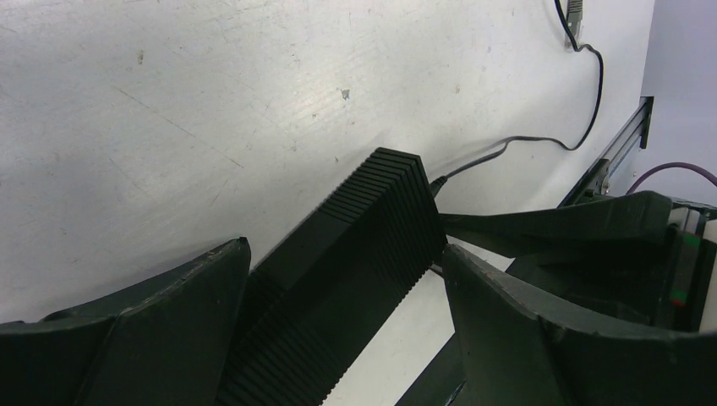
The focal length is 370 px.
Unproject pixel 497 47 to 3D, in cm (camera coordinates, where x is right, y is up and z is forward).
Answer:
(9.8, 11.1, 25.2)

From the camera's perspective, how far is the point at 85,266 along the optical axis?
0.379ft

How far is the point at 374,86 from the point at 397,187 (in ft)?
0.17

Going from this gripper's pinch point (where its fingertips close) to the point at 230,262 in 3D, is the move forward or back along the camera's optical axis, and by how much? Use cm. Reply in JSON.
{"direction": "back", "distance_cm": 1.9}

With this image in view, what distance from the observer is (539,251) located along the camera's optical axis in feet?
0.64

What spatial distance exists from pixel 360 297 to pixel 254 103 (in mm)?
96

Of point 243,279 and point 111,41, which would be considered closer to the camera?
point 111,41

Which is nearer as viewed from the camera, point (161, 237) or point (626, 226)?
point (161, 237)

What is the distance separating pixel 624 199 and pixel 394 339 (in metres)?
0.16

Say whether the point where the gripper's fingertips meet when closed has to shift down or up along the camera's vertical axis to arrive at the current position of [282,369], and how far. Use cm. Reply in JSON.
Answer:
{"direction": "down", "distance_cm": 4.8}

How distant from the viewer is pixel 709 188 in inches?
23.71

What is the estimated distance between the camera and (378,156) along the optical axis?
187 mm

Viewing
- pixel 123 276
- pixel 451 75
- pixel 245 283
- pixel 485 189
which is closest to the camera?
pixel 123 276

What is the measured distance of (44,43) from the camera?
3.84 inches

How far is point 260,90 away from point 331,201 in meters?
0.06

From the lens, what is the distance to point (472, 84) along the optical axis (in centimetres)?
24.1

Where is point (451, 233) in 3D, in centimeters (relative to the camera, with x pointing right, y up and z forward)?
(5.9, -1.6, 22.8)

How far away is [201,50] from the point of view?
125 mm

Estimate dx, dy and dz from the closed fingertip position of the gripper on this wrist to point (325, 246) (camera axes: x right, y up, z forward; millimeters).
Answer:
(-8, 1, 4)

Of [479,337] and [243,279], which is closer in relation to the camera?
[479,337]

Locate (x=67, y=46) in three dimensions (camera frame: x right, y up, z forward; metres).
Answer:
(-0.081, 0.045, 0.101)

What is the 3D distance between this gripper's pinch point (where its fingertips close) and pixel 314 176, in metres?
0.04

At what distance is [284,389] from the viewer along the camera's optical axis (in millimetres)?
149

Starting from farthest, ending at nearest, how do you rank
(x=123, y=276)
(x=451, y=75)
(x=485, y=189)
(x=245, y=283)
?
1. (x=485, y=189)
2. (x=451, y=75)
3. (x=245, y=283)
4. (x=123, y=276)

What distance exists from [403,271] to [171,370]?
0.399 feet

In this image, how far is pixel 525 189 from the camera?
0.34 m
